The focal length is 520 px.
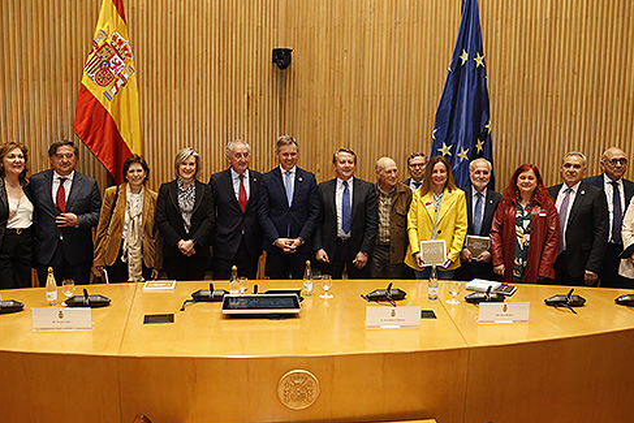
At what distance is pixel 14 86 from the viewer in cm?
478

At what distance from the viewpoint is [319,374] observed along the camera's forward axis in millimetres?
2065

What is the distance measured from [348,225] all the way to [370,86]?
1.70 meters

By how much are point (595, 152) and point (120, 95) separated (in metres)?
4.46

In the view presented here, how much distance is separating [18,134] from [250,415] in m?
4.00

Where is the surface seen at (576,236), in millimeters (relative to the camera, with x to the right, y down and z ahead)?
(1927, 184, 3850)

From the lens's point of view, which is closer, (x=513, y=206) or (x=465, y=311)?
(x=465, y=311)

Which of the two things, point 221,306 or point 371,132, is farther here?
point 371,132

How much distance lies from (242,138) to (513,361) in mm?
3592

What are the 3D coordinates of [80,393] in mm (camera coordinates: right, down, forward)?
(-932, 718, 2072)

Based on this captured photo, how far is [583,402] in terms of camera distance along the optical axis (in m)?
2.41

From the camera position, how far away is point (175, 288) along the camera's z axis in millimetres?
3096

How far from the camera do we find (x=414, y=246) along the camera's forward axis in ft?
12.5

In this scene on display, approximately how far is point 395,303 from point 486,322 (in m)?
0.50

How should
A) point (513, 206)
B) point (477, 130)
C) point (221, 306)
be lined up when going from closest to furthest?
point (221, 306), point (513, 206), point (477, 130)

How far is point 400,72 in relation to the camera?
201 inches

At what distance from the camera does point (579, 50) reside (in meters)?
4.92

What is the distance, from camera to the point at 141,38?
4953mm

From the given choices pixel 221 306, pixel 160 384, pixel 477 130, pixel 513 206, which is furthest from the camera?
pixel 477 130

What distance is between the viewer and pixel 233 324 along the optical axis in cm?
244

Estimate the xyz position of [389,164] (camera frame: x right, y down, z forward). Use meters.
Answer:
(0.57, -0.37, 4.10)

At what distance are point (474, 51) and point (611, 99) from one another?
4.72 ft
